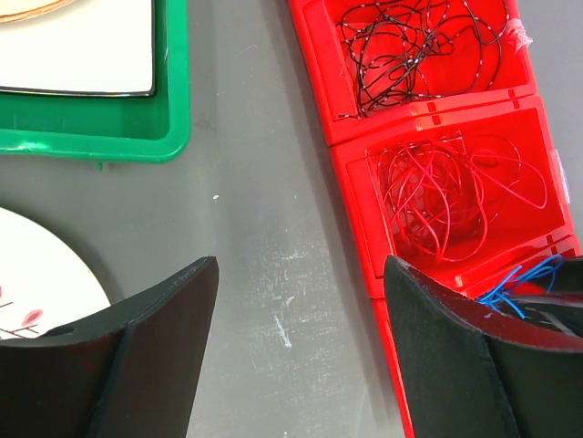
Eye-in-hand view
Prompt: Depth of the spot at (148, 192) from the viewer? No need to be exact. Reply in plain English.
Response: The camera sees the spot at (148, 192) at a depth of 10 inches.

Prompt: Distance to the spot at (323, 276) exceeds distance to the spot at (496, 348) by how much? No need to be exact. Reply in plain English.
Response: The camera's distance to the spot at (323, 276) is greater than its distance to the spot at (496, 348) by 9 inches.

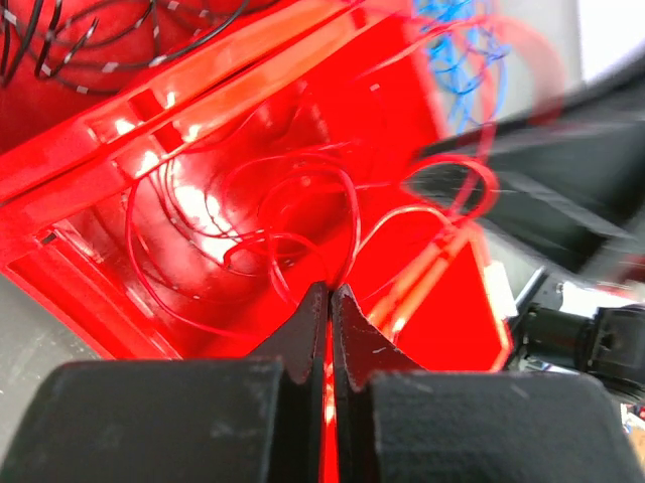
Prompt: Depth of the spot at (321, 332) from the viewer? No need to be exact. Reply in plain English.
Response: The camera sees the spot at (321, 332) at a depth of 4 inches.

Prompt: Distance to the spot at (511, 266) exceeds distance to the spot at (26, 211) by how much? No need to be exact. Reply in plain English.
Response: The camera's distance to the spot at (511, 266) is greater than its distance to the spot at (26, 211) by 13 inches.

